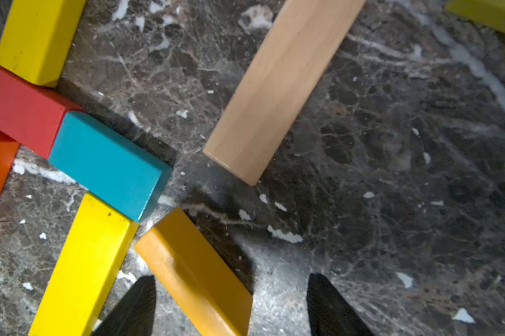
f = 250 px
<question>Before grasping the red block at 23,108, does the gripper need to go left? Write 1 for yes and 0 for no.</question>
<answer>1</answer>
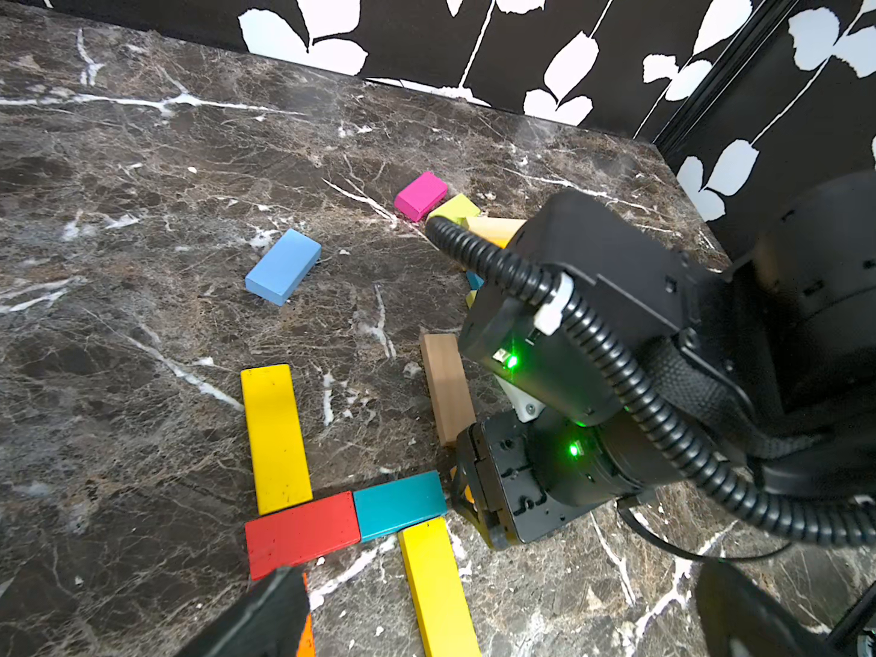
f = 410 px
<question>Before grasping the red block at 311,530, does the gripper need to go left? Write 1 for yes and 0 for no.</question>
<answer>1</answer>
